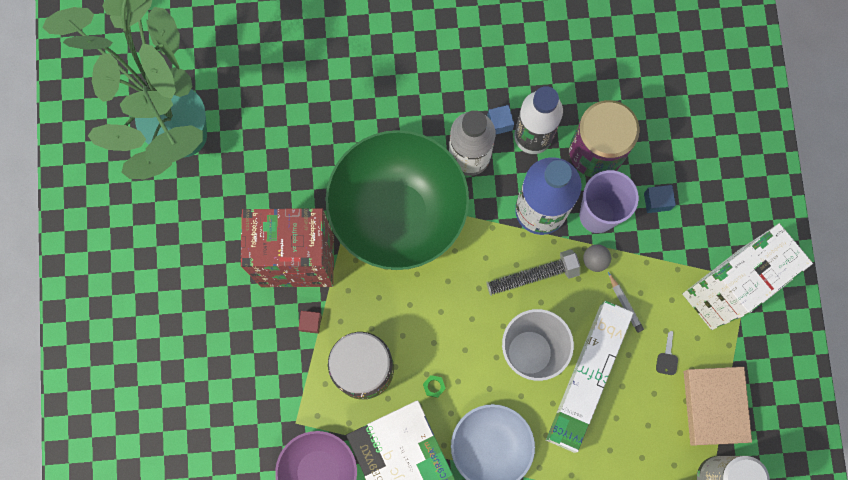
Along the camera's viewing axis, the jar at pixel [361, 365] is 1.3 m out.
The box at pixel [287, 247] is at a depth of 1.3 m.
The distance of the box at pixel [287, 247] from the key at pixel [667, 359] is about 0.5 m.
